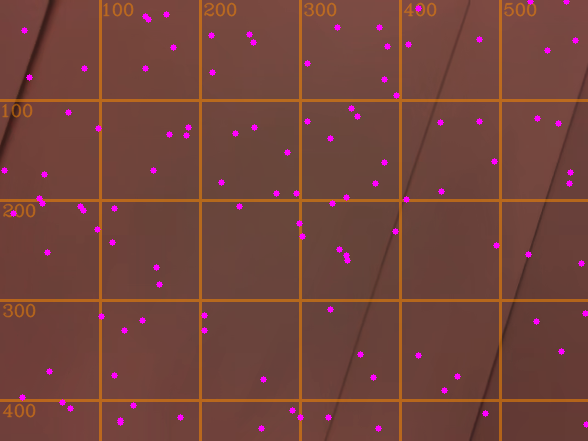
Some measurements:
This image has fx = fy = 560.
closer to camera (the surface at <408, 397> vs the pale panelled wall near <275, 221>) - The pale panelled wall near <275, 221>
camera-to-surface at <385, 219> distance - 60 centimeters
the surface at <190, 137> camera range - 42 centimeters
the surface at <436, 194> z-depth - 65 centimeters
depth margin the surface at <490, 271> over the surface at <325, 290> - 23 centimeters
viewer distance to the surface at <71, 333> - 39 centimeters
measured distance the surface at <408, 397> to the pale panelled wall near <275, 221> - 33 centimeters
